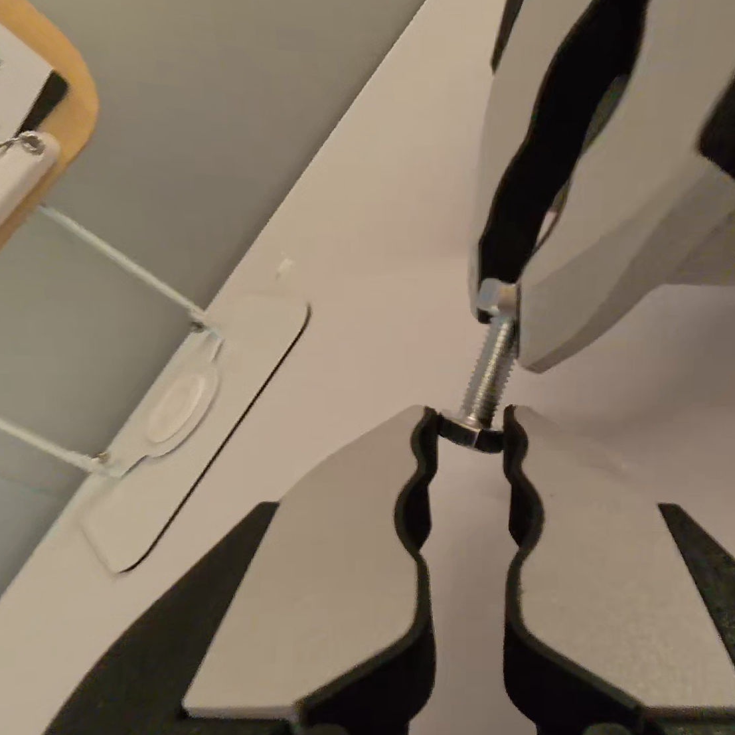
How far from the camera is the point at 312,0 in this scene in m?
0.622

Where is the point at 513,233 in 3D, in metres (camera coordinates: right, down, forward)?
(0.036, -0.031, 0.131)

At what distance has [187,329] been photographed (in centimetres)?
56.7

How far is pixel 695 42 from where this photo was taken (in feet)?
0.279

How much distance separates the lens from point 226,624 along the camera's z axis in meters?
0.073

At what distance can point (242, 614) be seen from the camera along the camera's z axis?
2.94 inches

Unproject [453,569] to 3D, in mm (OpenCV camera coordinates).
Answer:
(33, 77, 191)

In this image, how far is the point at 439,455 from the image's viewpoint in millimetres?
232

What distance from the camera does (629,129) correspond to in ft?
0.308

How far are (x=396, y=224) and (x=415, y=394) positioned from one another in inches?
6.67

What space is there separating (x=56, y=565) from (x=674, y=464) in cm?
45.5

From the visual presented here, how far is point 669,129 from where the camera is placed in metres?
0.086

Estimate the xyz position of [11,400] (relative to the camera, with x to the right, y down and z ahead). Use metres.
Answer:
(-0.278, 0.035, 0.499)

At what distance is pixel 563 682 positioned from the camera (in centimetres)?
5.8
